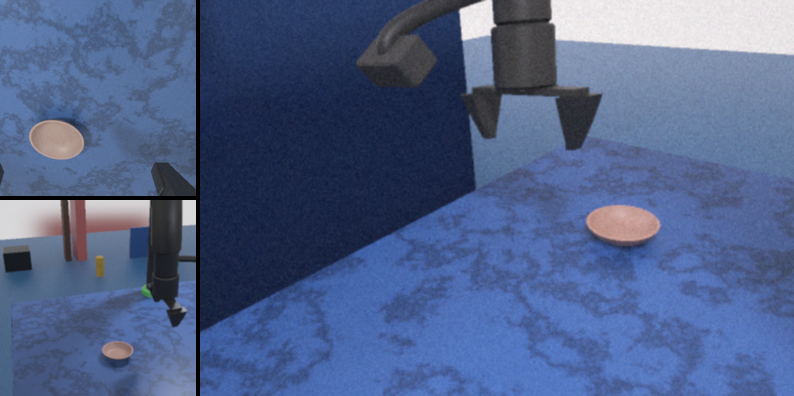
Q: What's the camera depth reading for the bowl seen at (56, 139) in mm? Roughly is fine.
A: roughly 296 millimeters
Q: What's the camera depth reading for the point at (186, 14) in mm? Roughly is fine.
A: roughly 199 millimeters
Q: What's the camera depth reading for the point at (49, 64) in mm? Roughly is fine.
A: roughly 231 millimeters
Q: What's the camera depth reading for the point at (142, 144) in mm? Roughly is fine.
A: roughly 300 millimeters
Q: What's the camera depth reading for the point at (148, 123) in mm? Roughly is fine.
A: roughly 277 millimeters
Q: What's the camera depth reading for the point at (25, 137) in mm? Roughly is fine.
A: roughly 301 millimeters
